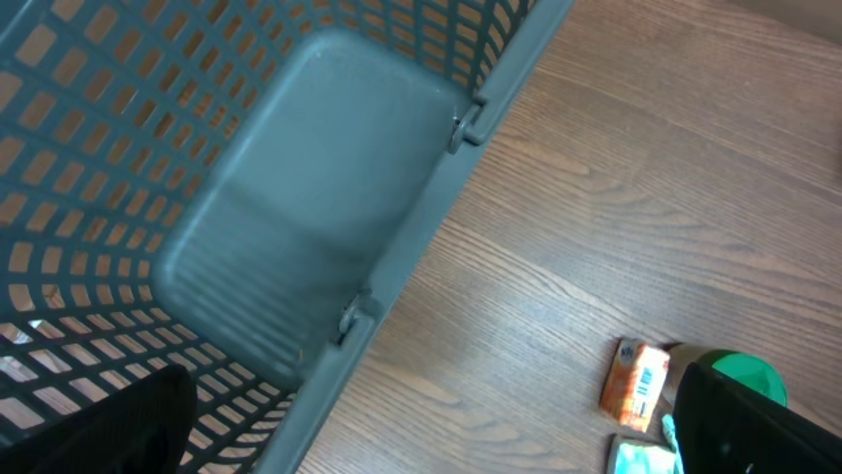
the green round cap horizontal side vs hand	right
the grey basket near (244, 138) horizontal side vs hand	left
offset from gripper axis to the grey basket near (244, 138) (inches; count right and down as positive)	(-7.7, 1.4)
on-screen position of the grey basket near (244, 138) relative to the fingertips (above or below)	above
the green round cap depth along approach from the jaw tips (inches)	7.8
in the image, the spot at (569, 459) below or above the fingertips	below
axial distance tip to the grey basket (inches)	15.5
